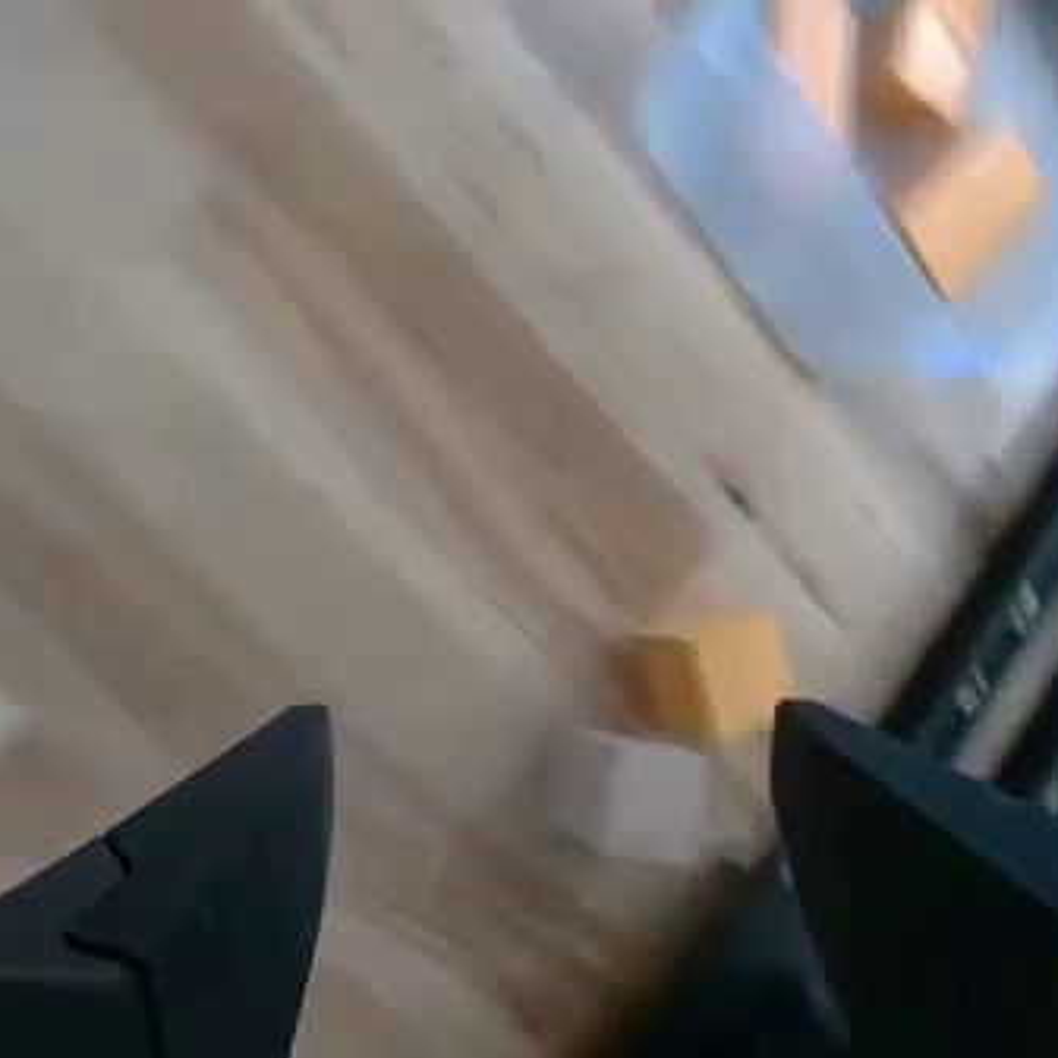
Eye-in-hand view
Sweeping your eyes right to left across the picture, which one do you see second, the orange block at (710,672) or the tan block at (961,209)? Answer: the orange block
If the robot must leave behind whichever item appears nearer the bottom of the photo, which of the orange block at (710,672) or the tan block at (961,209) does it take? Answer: the tan block
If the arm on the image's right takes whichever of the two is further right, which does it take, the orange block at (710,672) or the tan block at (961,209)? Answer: the tan block
